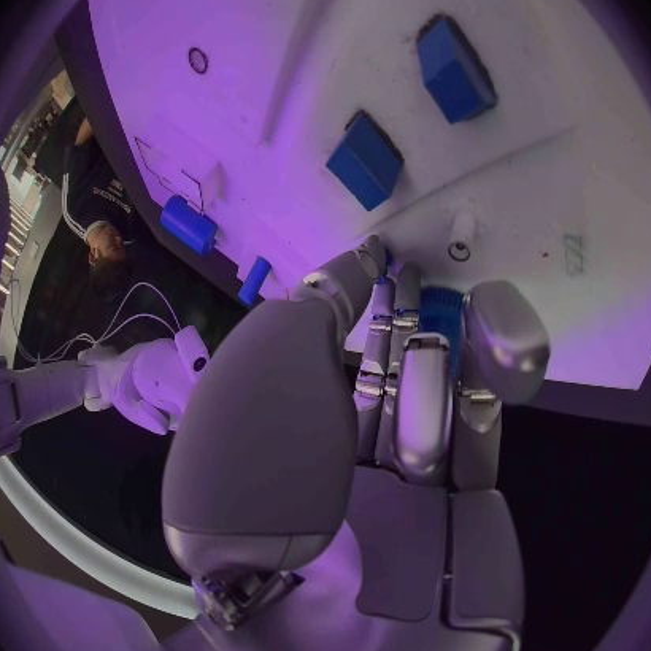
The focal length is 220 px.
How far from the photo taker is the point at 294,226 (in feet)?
0.491

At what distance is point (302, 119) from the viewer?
77 millimetres

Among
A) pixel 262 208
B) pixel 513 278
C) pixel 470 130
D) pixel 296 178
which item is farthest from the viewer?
pixel 262 208

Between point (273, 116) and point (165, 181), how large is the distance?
14.3 centimetres

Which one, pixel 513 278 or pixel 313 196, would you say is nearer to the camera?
pixel 513 278

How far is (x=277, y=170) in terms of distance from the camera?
0.366 feet

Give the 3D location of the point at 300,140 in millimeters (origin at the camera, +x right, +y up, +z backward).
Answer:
(-11, 67, -83)

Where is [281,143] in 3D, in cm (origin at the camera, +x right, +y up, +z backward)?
(-2.2, 7.4, -9.4)

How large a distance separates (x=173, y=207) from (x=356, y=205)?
0.204 m

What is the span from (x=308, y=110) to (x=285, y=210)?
0.071m

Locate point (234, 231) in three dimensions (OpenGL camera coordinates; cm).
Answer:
(-9.6, 8.0, -20.7)

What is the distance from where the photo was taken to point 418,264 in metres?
0.116

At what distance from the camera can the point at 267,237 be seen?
171mm

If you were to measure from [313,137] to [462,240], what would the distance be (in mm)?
70

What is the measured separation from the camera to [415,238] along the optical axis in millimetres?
102

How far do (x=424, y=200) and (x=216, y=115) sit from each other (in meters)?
0.110

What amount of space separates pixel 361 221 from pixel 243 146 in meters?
0.078

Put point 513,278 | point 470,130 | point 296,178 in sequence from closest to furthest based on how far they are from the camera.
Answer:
point 470,130 → point 513,278 → point 296,178

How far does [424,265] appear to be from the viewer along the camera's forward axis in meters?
0.114

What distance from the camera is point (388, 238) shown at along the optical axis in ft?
0.371

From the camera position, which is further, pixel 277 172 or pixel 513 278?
pixel 277 172

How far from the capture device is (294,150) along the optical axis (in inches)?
3.57

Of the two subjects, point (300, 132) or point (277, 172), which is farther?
point (277, 172)
